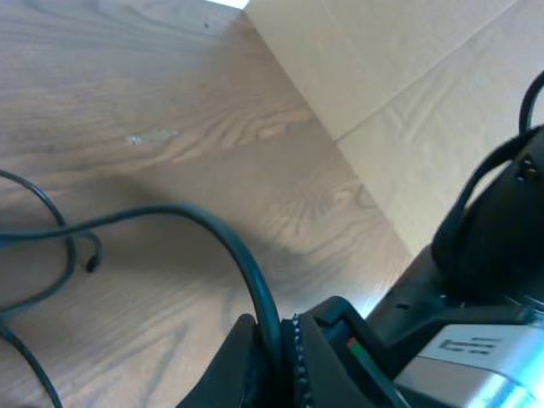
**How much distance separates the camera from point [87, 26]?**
0.512 metres

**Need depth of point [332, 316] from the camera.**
0.118 metres

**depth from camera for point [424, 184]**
0.819 metres

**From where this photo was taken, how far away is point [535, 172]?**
0.125 metres

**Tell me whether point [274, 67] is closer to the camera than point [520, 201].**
no

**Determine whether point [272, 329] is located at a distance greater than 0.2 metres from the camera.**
no

